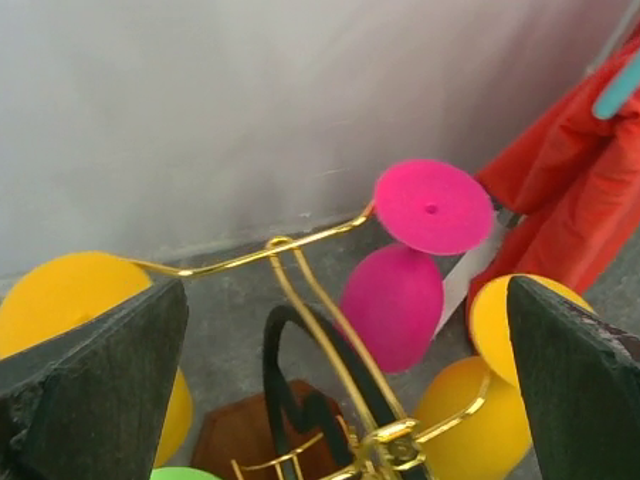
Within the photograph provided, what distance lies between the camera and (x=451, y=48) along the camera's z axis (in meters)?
0.493

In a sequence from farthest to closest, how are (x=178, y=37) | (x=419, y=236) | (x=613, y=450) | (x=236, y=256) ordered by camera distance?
(x=236, y=256) > (x=178, y=37) > (x=419, y=236) > (x=613, y=450)

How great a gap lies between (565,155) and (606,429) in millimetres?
312

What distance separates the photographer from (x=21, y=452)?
78 mm

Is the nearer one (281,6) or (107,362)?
(107,362)

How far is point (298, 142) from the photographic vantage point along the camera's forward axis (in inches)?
20.64

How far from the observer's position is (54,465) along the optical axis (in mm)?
86

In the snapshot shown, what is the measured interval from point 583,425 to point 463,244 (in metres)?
0.235

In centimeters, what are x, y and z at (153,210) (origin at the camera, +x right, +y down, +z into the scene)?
(-15.8, -2.8, 53.9)

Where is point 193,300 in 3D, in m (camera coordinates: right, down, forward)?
(-0.129, 0.061, 0.578)

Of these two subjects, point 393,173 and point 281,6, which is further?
point 281,6

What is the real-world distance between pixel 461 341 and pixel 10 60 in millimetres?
476

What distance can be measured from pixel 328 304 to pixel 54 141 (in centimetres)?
27.6

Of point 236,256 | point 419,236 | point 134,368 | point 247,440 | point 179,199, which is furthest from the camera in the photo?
point 236,256

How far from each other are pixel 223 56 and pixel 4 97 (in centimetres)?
15.3

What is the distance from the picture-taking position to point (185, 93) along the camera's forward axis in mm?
435

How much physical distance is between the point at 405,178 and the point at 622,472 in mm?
278

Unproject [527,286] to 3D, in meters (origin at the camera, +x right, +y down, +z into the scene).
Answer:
(0.049, 0.011, 0.129)

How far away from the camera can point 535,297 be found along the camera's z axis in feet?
0.401

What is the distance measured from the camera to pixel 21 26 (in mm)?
352

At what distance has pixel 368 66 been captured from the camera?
1.558 feet

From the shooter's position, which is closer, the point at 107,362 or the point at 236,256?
the point at 107,362

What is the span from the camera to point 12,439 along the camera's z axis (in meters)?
0.076
